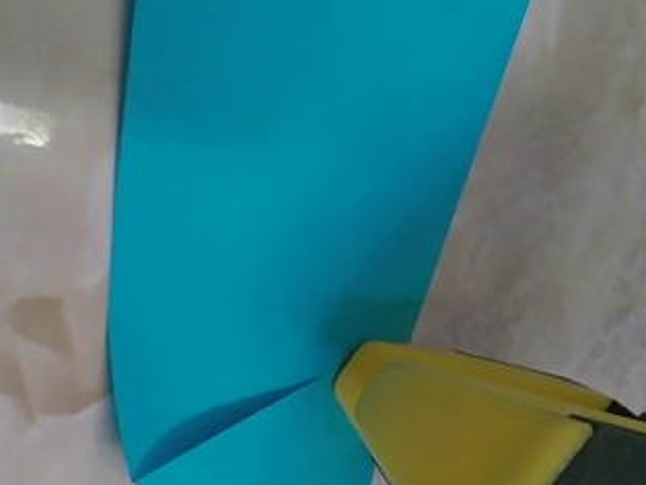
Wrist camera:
ok so the spot at (391, 428) and the spot at (389, 251), which one is further away from the camera in this shot
Answer: spot at (389, 251)
What's the as-the-crow-flies distance from the spot at (391, 428) to the spot at (198, 91), in cm? Roughly is fine. Leave out the unit.
Answer: 7
how far away is the spot at (204, 128) from the camera in this shot
(in cm) Roughly is fine. Leave out the unit.
Answer: 13
closest to cam between the spot at (198, 91) and the spot at (239, 453)?
Answer: spot at (198, 91)
How long would a straight line from the spot at (239, 453) to the spot at (204, 128) be, in cm? Roughly is fine. Leave out the unit.
Answer: 7
Quick one: depth of the spot at (245, 412), in cm? Roughly is fine. Leave out the unit.
Answer: 16
